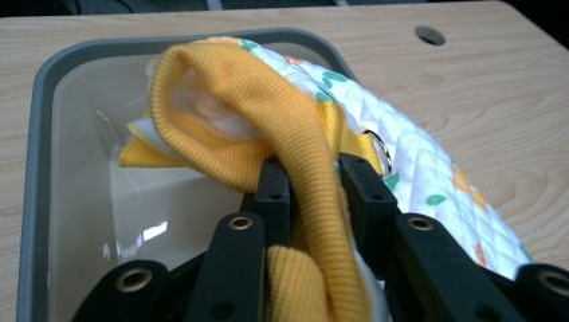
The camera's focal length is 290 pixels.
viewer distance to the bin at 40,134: 14.5 cm
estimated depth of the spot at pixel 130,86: 21.4 cm
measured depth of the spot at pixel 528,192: 29.8 cm
